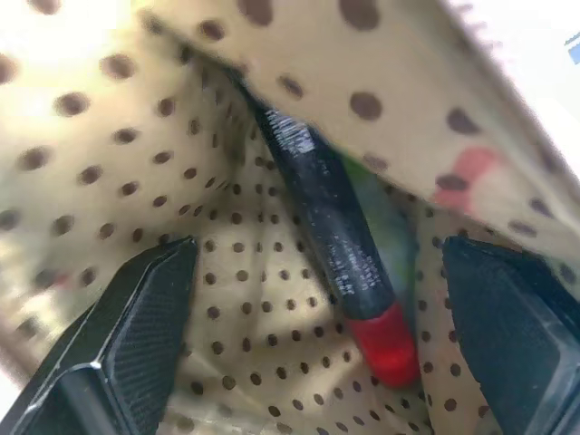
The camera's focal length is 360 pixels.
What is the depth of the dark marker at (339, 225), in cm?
11.4
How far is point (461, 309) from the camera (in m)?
0.09
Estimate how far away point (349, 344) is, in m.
0.13
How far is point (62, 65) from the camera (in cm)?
6.1
